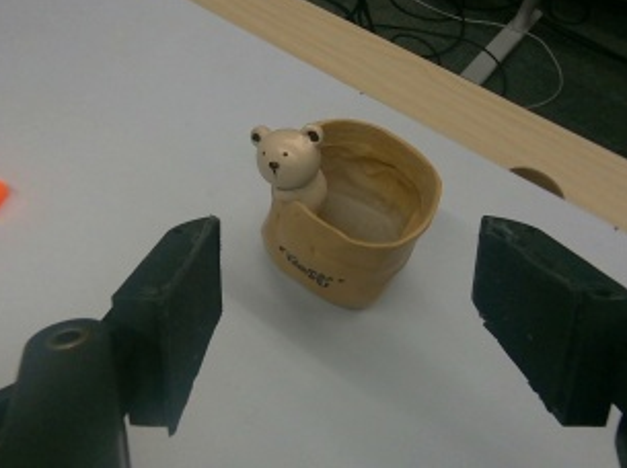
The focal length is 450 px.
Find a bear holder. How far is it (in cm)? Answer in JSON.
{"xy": [354, 181], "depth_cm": 24.7}
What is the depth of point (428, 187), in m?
0.216
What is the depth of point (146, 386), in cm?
7.0
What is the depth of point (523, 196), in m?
0.303
